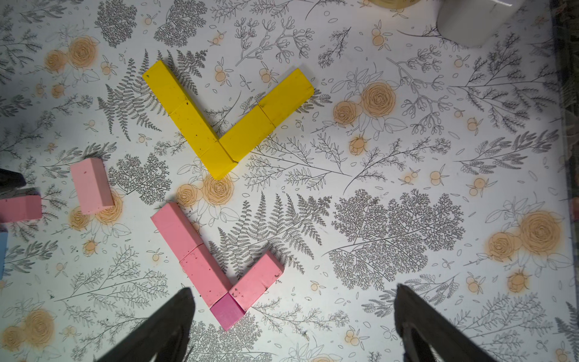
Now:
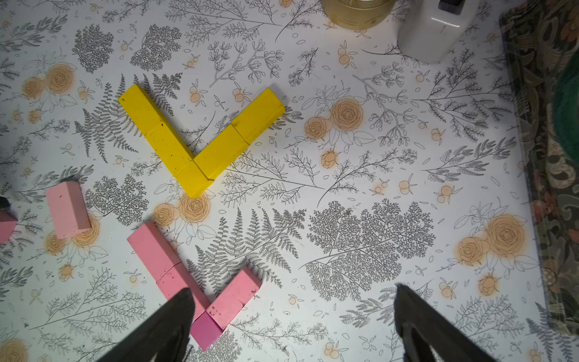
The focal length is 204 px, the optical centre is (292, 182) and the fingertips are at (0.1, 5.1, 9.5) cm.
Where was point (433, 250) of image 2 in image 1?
[462, 244]
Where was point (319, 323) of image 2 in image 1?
[340, 310]
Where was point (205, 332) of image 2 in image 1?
[227, 313]
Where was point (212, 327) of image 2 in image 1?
[234, 308]
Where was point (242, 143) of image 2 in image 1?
[269, 125]
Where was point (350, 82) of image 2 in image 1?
[383, 65]
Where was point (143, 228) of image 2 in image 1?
[166, 208]
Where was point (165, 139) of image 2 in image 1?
[190, 118]
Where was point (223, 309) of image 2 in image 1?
[245, 291]
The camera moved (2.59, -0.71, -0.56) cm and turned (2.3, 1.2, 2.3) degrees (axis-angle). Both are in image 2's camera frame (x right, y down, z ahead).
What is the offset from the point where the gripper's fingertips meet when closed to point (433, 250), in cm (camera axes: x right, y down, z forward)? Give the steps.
In image 1: (462, 244)
Lens distortion: small
Corrected for the turn = (462, 244) rotated by (-2.3, -1.2, -2.3) degrees = (459, 245)
Shift in x = 459 − 433 = 26 px
Pixels from centre = 459 − 292 = 167 px
Depth = (focal length × move right − pixels from centre × move ahead) / shift = (204 × 2.59 − 167 × (-0.56)) / 26 = (528.36 − (-93.52)) / 26 = 621.88 / 26 = 23.9 cm
Right of the camera ≈ 16.6 cm
Down from the camera ≈ 7.5 cm
Offset = (right, down, depth) − fingertips = (16.6, 7.5, 23.9) − (0.1, 5.1, 9.5) = (16.5, 2.4, 14.4) cm
Is that point where the fingertips would close? no
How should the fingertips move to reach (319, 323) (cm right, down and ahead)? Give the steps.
In image 1: (340, 310)
Lens distortion: small
Corrected for the turn = (340, 310) rotated by (-2.3, -1.2, -2.3) degrees = (342, 319)
Shift in x = 342 − 319 = 23 px
Pixels from centre = 342 − 292 = 50 px
Depth = (focal length × move right − pixels from centre × move ahead) / shift = (204 × 2.59 − 50 × (-0.56)) / 23 = (528.36 − (-28)) / 23 = 556.36 / 23 = 24.2 cm
Right of the camera ≈ 3.2 cm
Down from the camera ≈ 15.6 cm
Offset = (right, down, depth) − fingertips = (3.2, 15.6, 24.2) − (0.1, 5.1, 9.5) = (3.1, 10.5, 14.7) cm
Is that point where the fingertips would close? no
